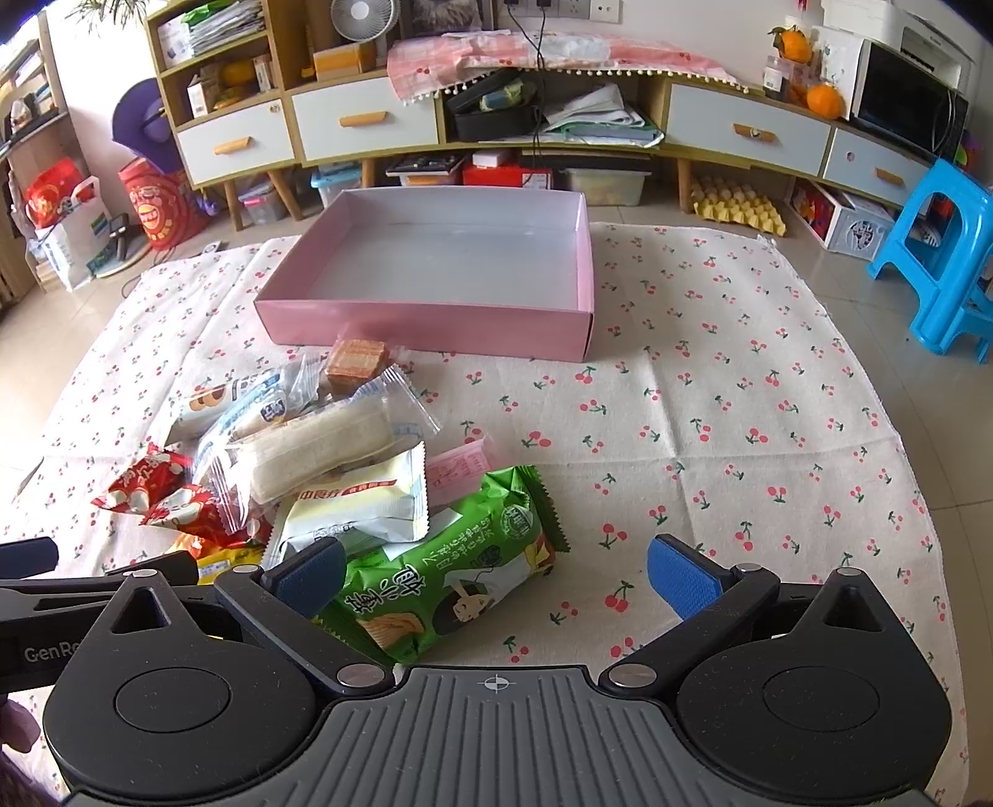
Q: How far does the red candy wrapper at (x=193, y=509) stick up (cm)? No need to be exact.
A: 6 cm
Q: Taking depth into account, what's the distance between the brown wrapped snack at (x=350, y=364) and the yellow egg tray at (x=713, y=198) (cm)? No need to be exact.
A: 122 cm
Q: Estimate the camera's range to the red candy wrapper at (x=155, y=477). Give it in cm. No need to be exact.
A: 25 cm
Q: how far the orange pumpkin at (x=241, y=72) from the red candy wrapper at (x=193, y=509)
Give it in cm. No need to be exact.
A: 135 cm
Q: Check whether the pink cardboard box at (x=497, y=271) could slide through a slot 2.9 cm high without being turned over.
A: nope
